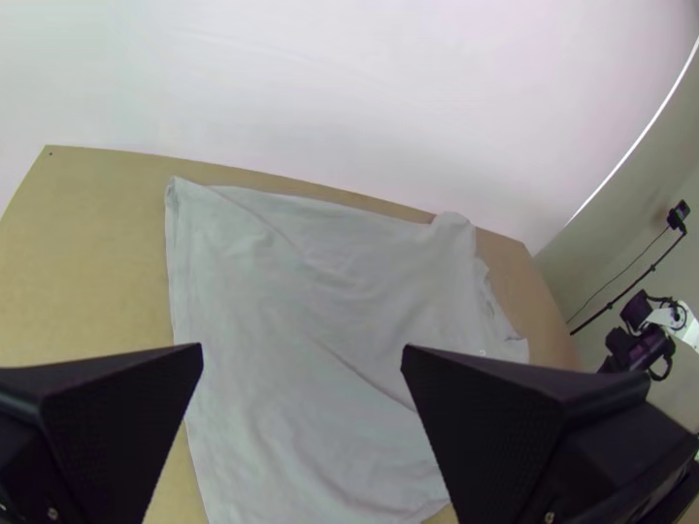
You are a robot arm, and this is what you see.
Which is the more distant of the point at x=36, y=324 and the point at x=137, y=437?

The point at x=36, y=324, it's more distant.

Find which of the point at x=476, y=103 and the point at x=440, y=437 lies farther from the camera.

Farther: the point at x=476, y=103

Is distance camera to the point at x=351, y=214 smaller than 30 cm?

nope

